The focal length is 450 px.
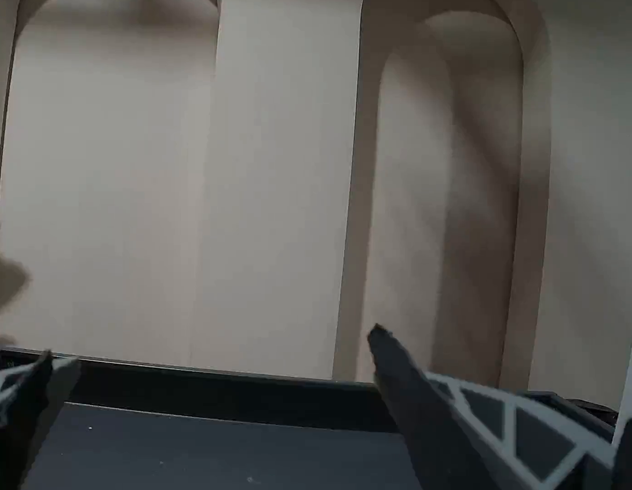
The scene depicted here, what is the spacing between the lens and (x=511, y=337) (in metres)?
1.883

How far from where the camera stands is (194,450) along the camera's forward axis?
40.8 centimetres

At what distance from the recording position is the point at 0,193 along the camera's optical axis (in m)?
1.451

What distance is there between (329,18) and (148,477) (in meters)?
1.554

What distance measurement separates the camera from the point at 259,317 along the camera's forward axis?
1506mm

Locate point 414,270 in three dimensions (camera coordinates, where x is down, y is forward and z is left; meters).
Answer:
(0.105, 1.839, -0.398)

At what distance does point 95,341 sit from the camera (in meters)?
1.554

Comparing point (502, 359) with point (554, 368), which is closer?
point (554, 368)

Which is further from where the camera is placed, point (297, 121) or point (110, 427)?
point (297, 121)

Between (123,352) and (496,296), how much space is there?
1.518 meters

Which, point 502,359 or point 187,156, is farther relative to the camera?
point 502,359

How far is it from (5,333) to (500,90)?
223.1cm

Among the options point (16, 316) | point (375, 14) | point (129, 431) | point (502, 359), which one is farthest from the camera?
point (502, 359)

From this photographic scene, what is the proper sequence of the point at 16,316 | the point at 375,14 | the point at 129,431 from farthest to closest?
the point at 375,14, the point at 16,316, the point at 129,431

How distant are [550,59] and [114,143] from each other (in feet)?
5.620

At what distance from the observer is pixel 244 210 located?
1.482 metres

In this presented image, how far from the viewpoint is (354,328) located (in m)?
1.787

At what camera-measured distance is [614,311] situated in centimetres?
184.1

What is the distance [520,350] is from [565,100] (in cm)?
98.8

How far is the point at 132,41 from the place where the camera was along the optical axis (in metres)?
1.548

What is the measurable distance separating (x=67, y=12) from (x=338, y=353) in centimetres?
170.4

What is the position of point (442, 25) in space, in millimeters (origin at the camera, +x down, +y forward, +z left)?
(-899, 1842, -539)

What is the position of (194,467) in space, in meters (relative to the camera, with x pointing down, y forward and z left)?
(0.202, 0.378, 0.104)
